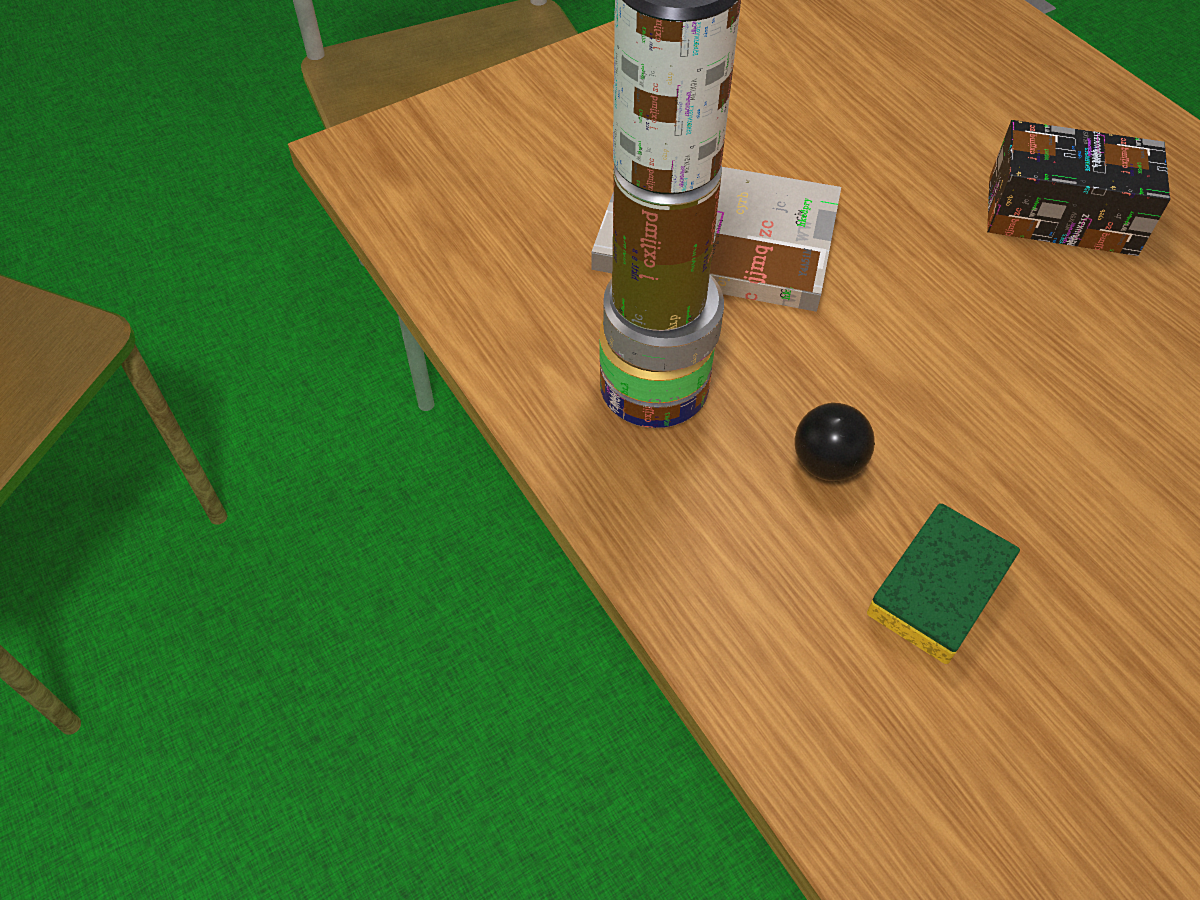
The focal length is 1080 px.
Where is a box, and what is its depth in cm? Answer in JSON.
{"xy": [1078, 187], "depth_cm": 88.6}
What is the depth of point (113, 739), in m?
1.558
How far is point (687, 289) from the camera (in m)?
0.709
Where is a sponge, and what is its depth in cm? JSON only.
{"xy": [942, 582], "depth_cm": 72.0}
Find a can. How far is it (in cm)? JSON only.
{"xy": [662, 253], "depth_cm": 67.6}
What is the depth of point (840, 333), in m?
0.879
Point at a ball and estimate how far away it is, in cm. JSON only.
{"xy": [834, 441], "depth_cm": 75.5}
